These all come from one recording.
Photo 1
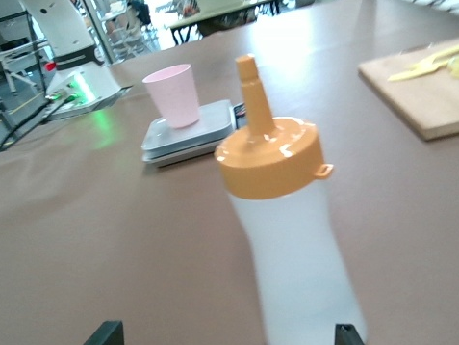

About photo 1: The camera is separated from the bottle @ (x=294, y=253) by 18.8 cm.
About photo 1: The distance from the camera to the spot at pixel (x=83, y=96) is 108.1 cm.
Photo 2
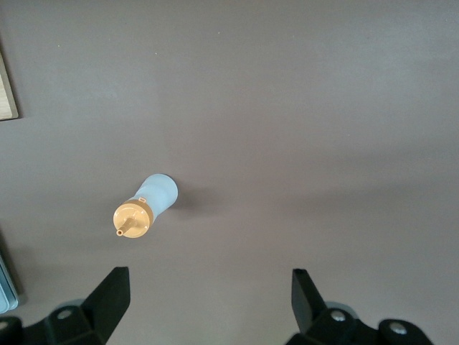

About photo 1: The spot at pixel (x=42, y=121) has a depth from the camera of 110.2 cm.
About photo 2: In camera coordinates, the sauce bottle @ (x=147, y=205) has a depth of 41.2 cm.
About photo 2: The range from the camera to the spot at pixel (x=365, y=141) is 52.5 cm.
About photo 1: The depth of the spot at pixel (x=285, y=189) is 17.1 cm.
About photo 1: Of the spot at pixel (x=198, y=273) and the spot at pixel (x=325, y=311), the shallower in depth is the spot at pixel (x=325, y=311).
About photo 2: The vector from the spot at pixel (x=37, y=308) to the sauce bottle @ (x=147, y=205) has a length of 44.9 cm.
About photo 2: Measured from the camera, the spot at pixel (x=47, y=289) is 60.6 cm away.
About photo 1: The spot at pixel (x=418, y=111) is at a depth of 47.9 cm.
